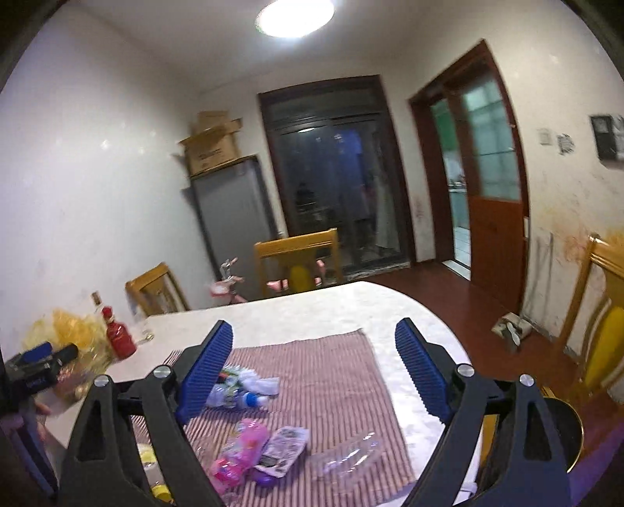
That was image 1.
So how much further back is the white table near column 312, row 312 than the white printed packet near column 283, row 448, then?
Something like 467 millimetres.
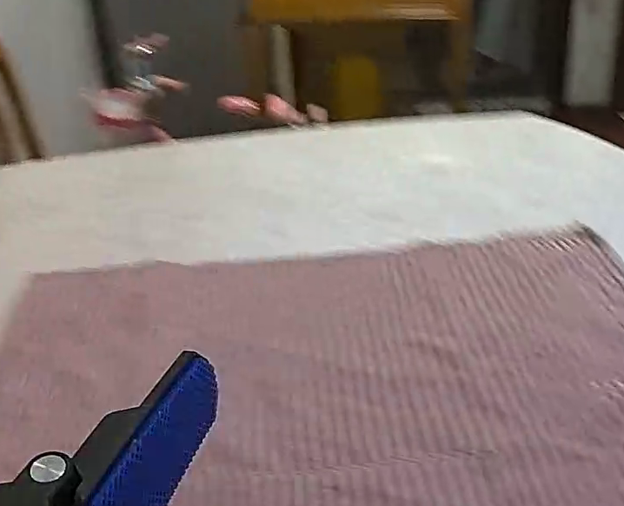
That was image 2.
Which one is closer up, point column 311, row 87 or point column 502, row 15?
point column 311, row 87
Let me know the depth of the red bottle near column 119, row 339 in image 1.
I'd say 597 millimetres.
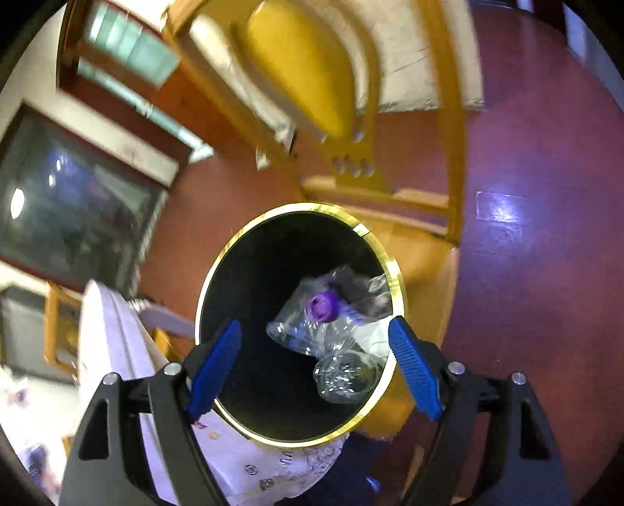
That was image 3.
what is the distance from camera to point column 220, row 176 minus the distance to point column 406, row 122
743 millimetres more distance.
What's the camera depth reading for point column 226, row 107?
Depth: 356 millimetres.
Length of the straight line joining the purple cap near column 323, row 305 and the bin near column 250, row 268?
It comes to 107 millimetres.
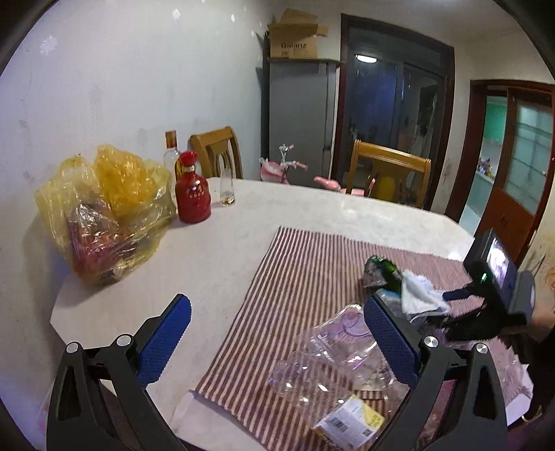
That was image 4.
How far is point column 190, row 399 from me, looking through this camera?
About 201 millimetres.
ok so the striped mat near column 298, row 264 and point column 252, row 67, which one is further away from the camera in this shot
The farther one is point column 252, row 67.
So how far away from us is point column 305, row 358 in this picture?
Point column 305, row 358 sits about 267 millimetres away.
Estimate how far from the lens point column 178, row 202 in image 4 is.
About 541 millimetres from the camera.
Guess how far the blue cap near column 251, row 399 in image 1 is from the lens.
376 millimetres, roughly.
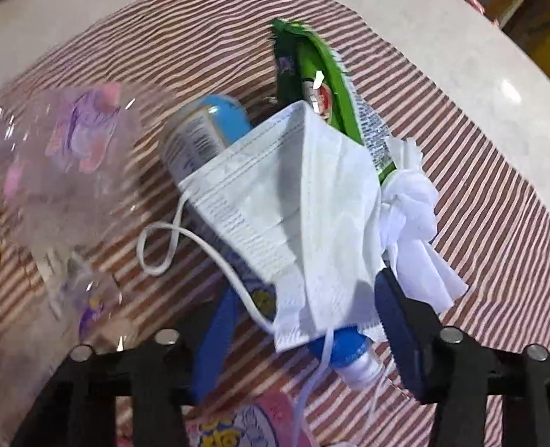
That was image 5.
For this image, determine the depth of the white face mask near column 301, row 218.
Roughly 116 millimetres.
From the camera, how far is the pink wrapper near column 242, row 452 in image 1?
It's about 249 millimetres away.
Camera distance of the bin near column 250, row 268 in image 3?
That's 309 millimetres.
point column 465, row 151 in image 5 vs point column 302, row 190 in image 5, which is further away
Point column 465, row 151 in image 5 is deeper.
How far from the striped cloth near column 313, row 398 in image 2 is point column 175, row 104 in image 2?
~1713 millimetres
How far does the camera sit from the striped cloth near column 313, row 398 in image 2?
It's roughly 377 millimetres from the lens.
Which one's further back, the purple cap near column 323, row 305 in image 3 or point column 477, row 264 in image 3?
Point column 477, row 264 in image 3 is deeper.
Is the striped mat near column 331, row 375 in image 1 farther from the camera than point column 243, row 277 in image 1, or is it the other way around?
Point column 243, row 277 in image 1 is deeper.
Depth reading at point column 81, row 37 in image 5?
It's roughly 215 millimetres from the lens.
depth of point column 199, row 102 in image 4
That's 869 millimetres.
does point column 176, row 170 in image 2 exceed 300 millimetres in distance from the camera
Yes
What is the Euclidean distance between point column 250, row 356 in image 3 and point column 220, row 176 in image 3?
1783 millimetres
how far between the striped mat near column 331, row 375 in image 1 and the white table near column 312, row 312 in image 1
It comes to 301 millimetres.
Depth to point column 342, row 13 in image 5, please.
It's about 267 millimetres away.
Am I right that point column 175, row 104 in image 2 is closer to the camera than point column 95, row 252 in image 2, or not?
No
